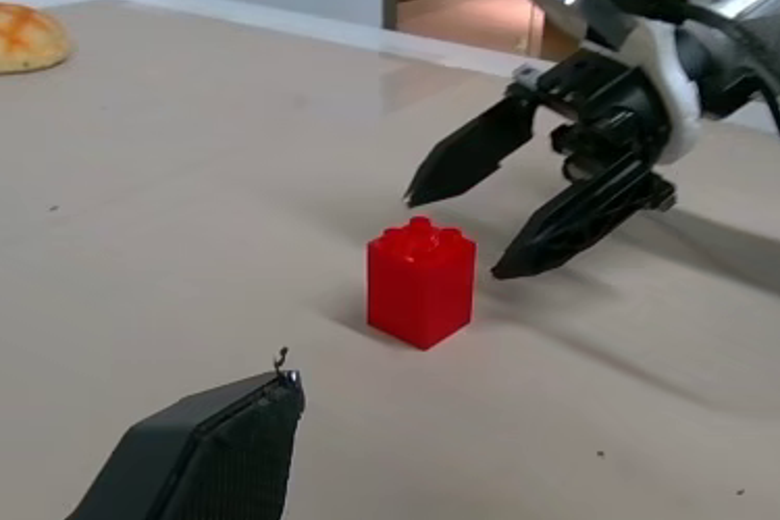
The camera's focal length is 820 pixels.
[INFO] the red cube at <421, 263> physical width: 4.0 centimeters
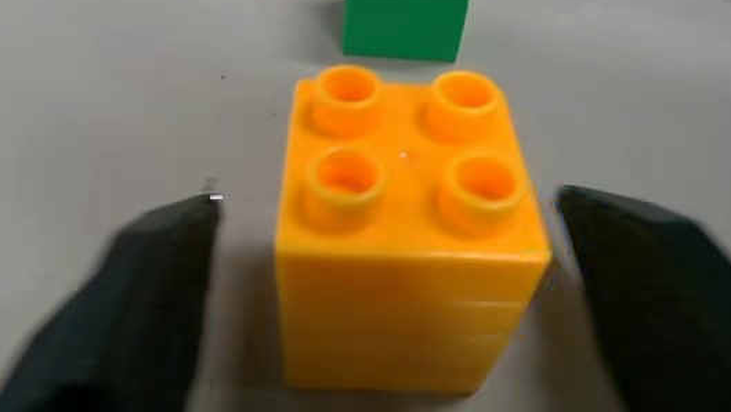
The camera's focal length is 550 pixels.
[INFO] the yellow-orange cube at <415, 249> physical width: 3.3 centimeters
